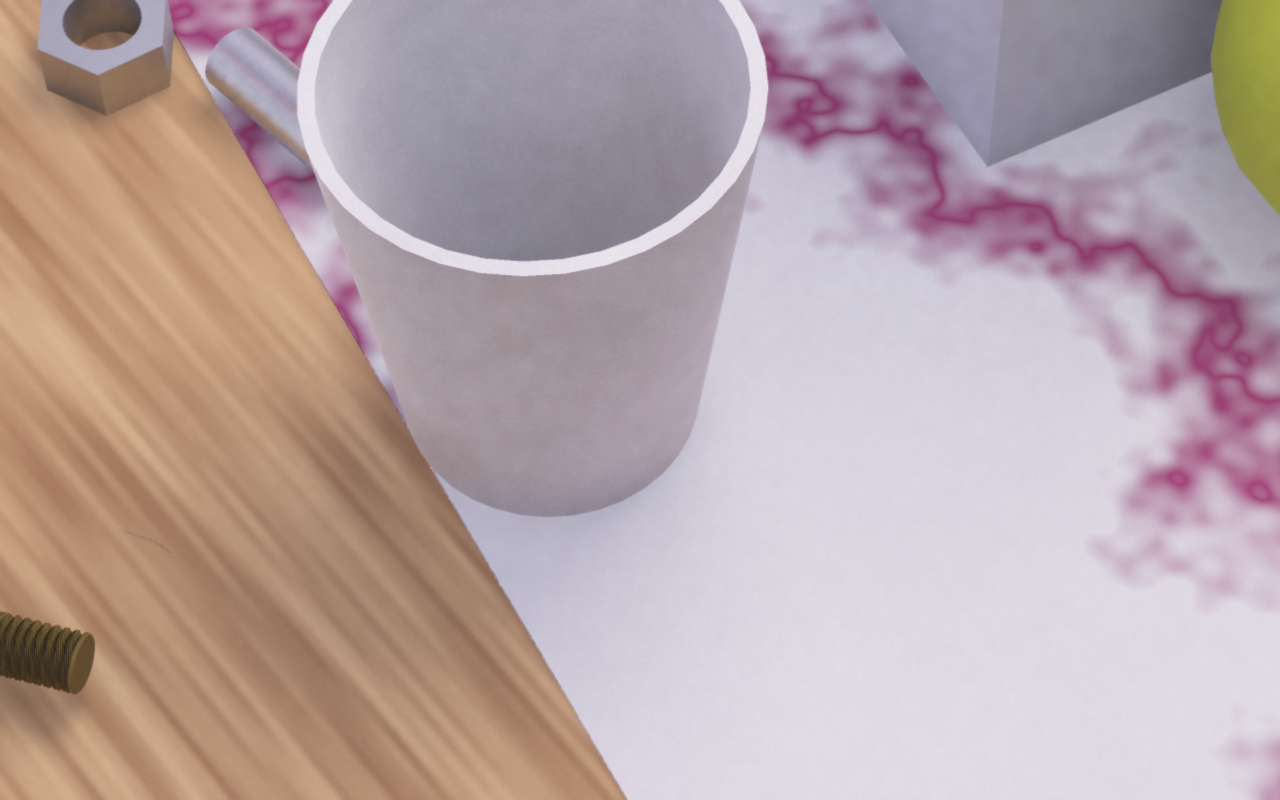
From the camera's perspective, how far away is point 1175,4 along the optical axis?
73.6 centimetres

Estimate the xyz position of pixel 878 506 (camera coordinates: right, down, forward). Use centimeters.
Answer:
(4.6, 2.0, 70.2)

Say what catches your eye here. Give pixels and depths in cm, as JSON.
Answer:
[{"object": "nut", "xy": [108, 68], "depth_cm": 75.1}, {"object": "cup", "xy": [539, 181], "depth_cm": 71.0}]

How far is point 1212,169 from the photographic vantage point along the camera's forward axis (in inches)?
29.41

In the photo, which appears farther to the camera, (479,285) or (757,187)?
(757,187)

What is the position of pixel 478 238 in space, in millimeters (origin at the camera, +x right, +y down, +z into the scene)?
(-31, -31, 717)

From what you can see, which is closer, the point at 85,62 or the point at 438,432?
the point at 438,432

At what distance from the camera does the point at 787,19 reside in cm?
77.2

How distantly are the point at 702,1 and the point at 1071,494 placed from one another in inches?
4.85

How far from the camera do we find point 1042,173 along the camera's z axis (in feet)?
2.452

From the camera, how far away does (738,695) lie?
0.679 m

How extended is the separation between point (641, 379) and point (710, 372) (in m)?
0.060

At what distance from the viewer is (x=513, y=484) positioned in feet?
2.267

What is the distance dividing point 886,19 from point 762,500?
0.121 m

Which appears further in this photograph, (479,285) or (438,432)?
(438,432)

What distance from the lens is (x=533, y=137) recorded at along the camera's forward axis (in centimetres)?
70.2

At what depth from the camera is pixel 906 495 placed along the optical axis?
2.308 ft

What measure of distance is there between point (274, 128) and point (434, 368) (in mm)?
107
